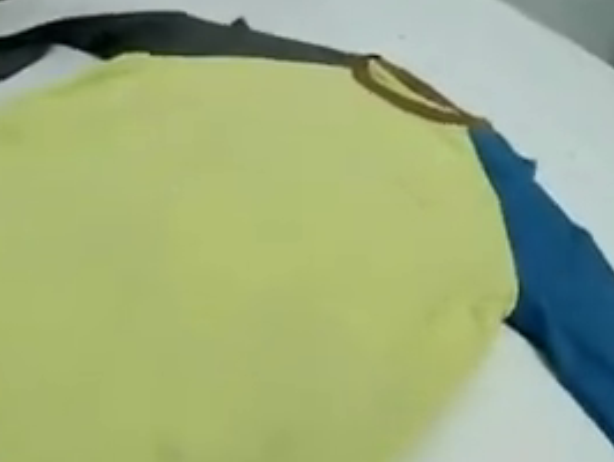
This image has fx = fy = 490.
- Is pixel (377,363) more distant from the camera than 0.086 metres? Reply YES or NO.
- YES
